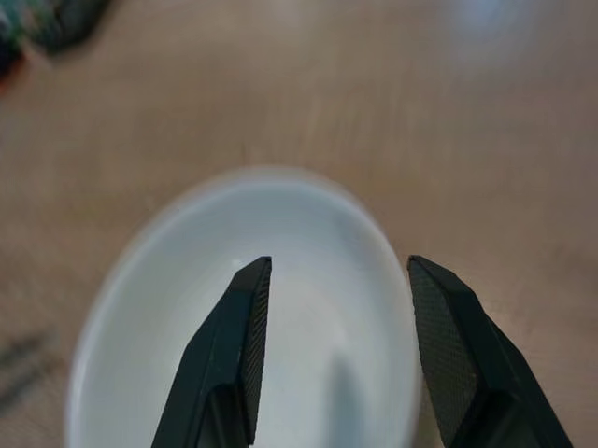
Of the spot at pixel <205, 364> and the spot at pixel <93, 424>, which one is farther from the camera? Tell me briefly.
The spot at pixel <93, 424> sits farther back.
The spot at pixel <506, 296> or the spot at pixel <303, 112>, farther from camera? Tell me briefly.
The spot at pixel <303, 112> is further.
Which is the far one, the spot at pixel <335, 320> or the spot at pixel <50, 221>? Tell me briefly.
Probably the spot at pixel <50, 221>.
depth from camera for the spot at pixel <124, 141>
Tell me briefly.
Close to 31.0 cm.
